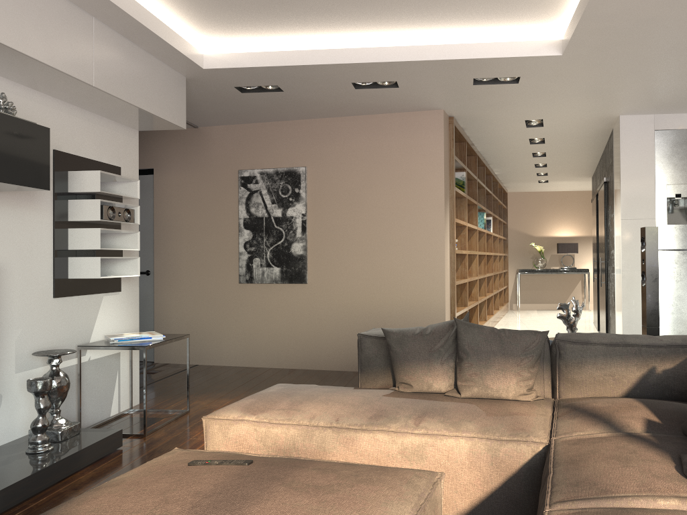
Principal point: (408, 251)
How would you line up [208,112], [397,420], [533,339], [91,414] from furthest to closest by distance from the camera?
[208,112] → [91,414] → [533,339] → [397,420]

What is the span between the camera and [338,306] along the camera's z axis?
19.0ft

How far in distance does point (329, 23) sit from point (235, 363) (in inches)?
143

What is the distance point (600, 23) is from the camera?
139 inches

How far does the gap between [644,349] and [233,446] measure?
1995 millimetres

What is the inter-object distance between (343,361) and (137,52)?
3.27 meters

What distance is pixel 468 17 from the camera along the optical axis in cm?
391

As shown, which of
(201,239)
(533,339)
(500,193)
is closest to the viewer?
(533,339)

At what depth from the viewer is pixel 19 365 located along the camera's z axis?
10.9 feet

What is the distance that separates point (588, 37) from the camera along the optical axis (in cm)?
378

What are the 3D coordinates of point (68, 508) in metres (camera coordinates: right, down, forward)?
(-0.95, 0.71, 1.64)

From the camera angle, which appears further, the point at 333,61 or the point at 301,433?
the point at 333,61

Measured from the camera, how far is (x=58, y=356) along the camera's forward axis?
3.29m

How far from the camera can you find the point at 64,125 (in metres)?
3.70

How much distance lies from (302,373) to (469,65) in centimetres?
324

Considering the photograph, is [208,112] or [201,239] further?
[201,239]

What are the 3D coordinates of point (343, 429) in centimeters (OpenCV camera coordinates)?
(-28, 76, 251)

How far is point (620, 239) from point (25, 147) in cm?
497

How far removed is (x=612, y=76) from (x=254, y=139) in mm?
3499

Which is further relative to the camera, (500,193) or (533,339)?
(500,193)

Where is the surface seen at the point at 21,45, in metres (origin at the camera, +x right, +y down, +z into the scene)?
(-1.85, -0.99, 2.83)

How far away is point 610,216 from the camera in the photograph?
6.82 meters

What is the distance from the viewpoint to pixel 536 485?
2.29m
